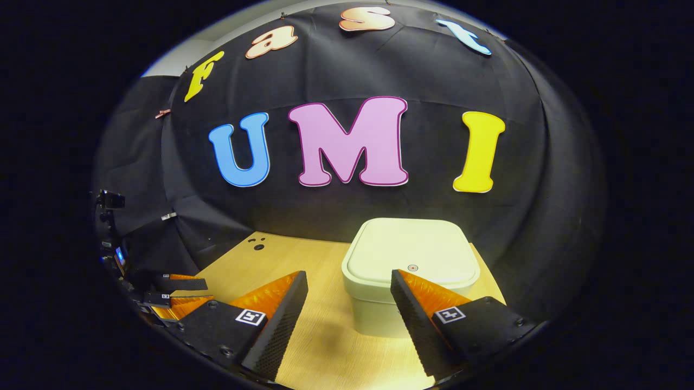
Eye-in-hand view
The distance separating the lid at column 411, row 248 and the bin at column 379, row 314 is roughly 13.0 cm.
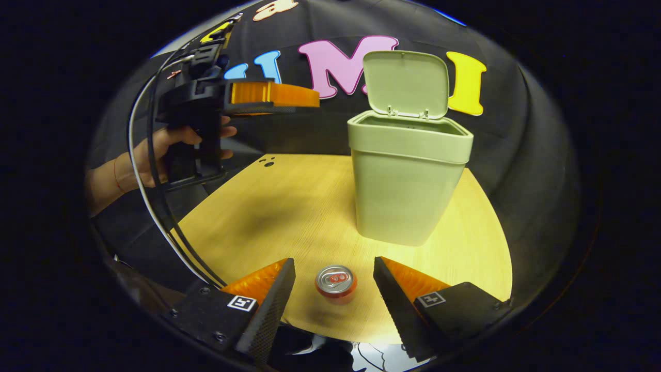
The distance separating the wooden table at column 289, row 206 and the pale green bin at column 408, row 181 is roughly 37.9 cm.
